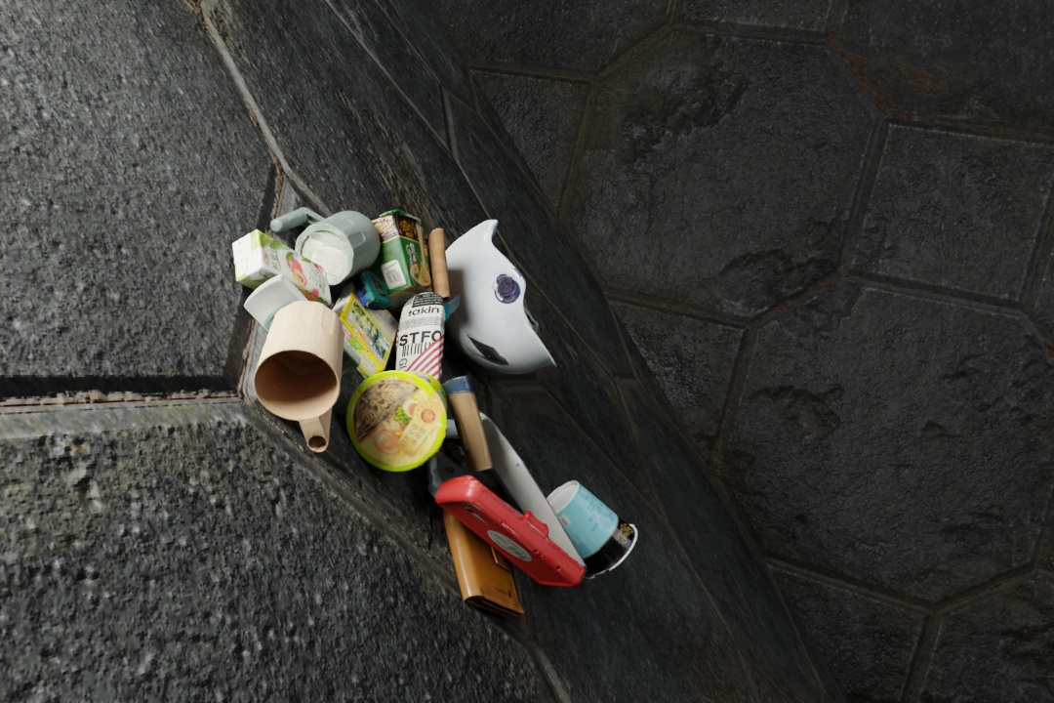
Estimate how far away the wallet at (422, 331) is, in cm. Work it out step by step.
Edge pixels: (417, 296), (417, 358)
Physical span ≈ 9.4 cm
Apparent span = 358 - 296 = 62 px
Focal length ≈ 900 px
Distance from the camera = focal length × physical span / apparent span = 900 × 9.4 / 62 = 136.5 cm
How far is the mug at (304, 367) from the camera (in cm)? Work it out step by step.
Edge pixels: (336, 314), (309, 449)
Physical span ≈ 14.0 cm
Apparent span = √((336 - 309)² + (449 - 314)²) = 138 px
Distance from the camera = focal length × physical span / apparent span = 900 × 14.0 / 138 = 91.3 cm
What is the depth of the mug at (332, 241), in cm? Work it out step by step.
Edge pixels: (301, 207), (366, 268)
Physical span ≈ 11.4 cm
Apparent span = √((366 - 301)² + (268 - 207)²) = 89 px
Distance from the camera = focal length × physical span / apparent span = 900 × 11.4 / 89 = 115.3 cm
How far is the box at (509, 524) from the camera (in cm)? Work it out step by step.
Edge pixels: (440, 475), (580, 583)
Physical span ≈ 20.8 cm
Apparent span = √((580 - 440)² + (583 - 475)²) = 177 px
Distance from the camera = focal length × physical span / apparent span = 900 × 20.8 / 177 = 105.8 cm
